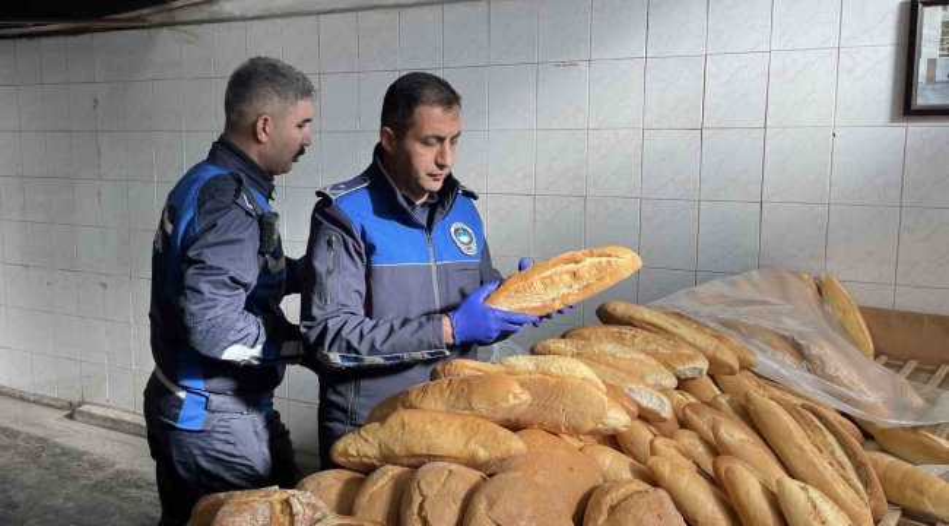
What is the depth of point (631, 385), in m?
1.40
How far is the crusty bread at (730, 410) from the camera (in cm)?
147.6
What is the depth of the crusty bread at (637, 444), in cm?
129.1
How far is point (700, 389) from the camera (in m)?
1.61
